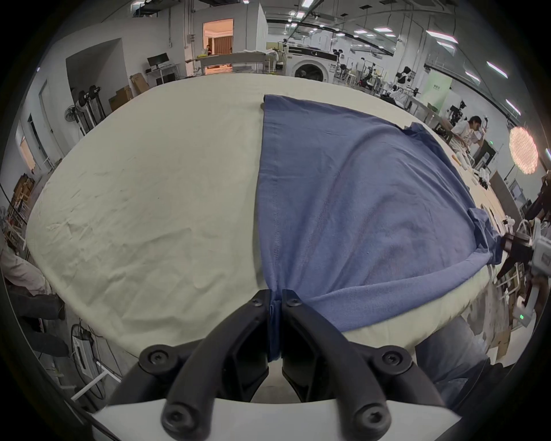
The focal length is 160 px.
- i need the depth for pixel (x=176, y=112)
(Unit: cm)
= 29.7
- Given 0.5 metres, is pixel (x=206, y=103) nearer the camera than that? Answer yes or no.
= Yes
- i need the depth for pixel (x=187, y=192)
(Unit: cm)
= 16.6
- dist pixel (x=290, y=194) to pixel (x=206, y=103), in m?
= 0.363
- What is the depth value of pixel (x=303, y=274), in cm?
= 15.1
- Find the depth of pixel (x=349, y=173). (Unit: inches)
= 8.6
